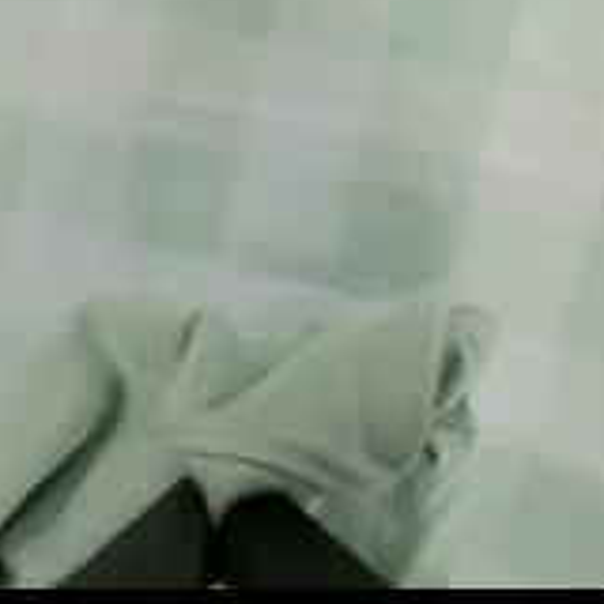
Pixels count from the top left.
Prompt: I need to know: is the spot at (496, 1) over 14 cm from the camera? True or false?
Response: true

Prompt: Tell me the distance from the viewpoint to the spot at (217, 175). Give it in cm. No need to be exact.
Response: roughly 32 cm

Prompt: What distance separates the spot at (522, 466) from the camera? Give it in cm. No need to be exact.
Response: roughly 31 cm

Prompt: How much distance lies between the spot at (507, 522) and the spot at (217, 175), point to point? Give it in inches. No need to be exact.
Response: roughly 6 in

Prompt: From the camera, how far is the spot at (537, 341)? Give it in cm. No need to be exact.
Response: roughly 31 cm

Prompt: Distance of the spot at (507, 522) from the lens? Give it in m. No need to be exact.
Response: roughly 0.31 m

